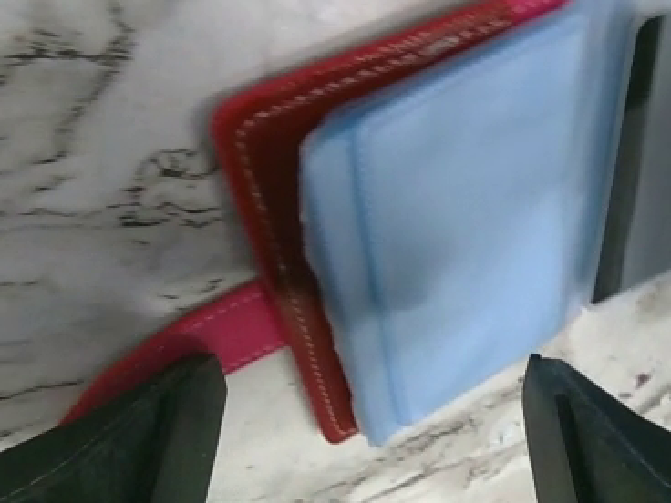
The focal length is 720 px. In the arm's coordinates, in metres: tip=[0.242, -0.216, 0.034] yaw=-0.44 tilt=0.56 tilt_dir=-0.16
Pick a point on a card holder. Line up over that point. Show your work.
Card holder: pixel (456, 201)
Where the gripper would land: (353, 348)
Error right in the picture ≈ 0.025 m
Error up in the picture ≈ 0.029 m
Picture right, in the arm's axes = (cos(yaw), sin(yaw)) = (cos(-0.44), sin(-0.44)) = (0.905, -0.426)
Picture up, in the arm's axes = (-sin(yaw), cos(yaw)) = (0.426, 0.905)
Move = error right · picture right + error up · picture up = 0.025 · (0.905, -0.426) + 0.029 · (0.426, 0.905) = (0.035, 0.016) m
New position = tip + move = (0.242, -0.216) + (0.035, 0.016) = (0.277, -0.200) m
Distance to move = √(0.035² + 0.016²) = 0.038 m
Lined up already (within 0.02 m)? 0.038 ≥ 0.02, so no
